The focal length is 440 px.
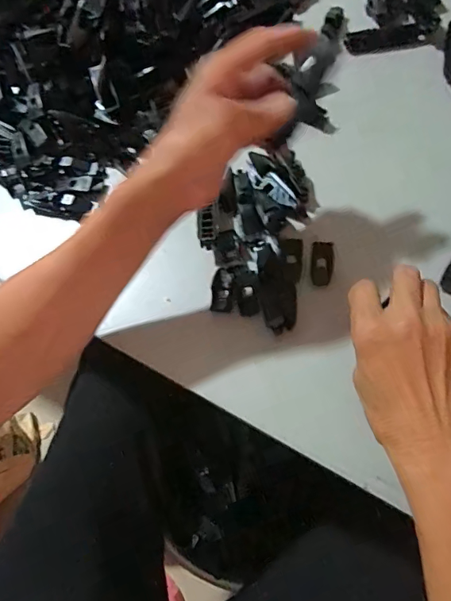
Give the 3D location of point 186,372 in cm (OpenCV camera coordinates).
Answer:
(-3.2, 5.8, 35.7)

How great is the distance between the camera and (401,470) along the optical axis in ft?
0.853

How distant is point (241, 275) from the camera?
38.4 centimetres

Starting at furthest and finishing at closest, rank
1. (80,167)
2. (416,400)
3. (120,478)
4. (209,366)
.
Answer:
(120,478), (80,167), (209,366), (416,400)

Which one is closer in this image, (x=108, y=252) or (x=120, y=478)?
(x=108, y=252)

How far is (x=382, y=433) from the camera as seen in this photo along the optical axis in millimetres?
271

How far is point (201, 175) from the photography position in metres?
0.292

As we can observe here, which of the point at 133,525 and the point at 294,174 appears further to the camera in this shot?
the point at 133,525

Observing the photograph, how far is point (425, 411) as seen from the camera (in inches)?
10.10

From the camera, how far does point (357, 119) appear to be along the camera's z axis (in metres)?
0.448

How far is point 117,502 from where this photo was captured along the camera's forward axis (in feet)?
1.620

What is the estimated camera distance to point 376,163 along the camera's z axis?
0.434 metres

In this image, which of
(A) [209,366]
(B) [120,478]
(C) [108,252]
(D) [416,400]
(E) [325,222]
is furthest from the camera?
(B) [120,478]

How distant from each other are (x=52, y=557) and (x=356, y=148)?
1.708 feet

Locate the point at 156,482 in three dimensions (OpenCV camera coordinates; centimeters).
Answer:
(-7.9, 21.0, 50.8)

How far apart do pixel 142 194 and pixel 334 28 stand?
13.87 inches

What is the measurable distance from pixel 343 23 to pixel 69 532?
629mm

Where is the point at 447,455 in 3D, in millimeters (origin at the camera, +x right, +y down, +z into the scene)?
(127, 89, 248)

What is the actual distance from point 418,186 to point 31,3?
430 millimetres

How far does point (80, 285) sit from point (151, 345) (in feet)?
0.289

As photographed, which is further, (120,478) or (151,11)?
(120,478)

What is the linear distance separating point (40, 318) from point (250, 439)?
0.308 meters

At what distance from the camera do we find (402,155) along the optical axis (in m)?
0.430
